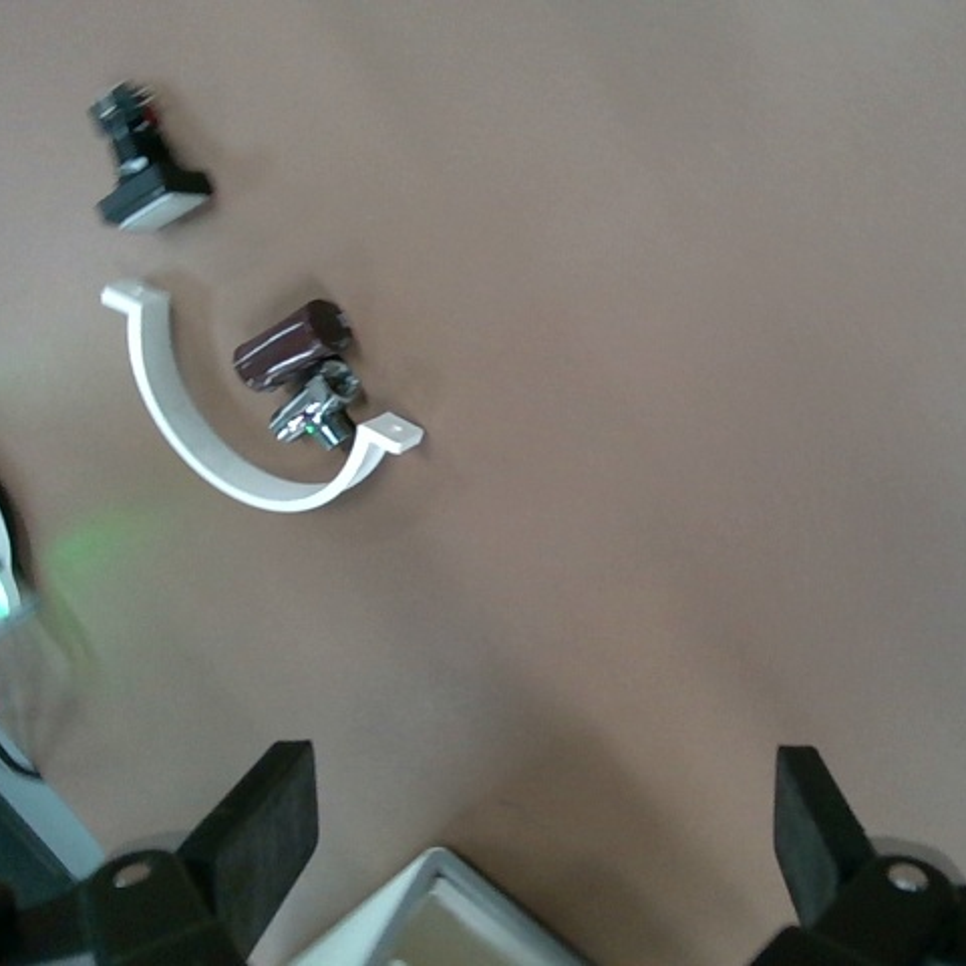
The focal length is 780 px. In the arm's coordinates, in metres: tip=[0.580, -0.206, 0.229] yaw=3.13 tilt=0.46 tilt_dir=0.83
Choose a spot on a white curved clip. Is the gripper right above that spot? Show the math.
White curved clip: pixel (147, 306)
Going straight down, the gripper lands at: (725, 429)
Gap right in the picture ≈ -0.322 m
Gap up in the picture ≈ 0.045 m
Picture right, in the arm's axes = (cos(yaw), sin(yaw)) = (cos(3.13), sin(3.13)) = (-1.000, 0.012)
Picture up, in the arm's axes = (-sin(yaw), cos(yaw)) = (-0.012, -1.000)
Move = gap right × picture right + gap up × picture up = -0.322 × (-1.000, 0.012) + 0.045 × (-0.012, -1.000) = (0.321, -0.049) m
Target = tip + move = (0.580, -0.206) + (0.321, -0.049) = (0.901, -0.255) m
Length of the move = √(0.321² + (-0.049)²) = 0.325 m
Lined up (within 0.02 m)? 0.325 ≥ 0.02, so no
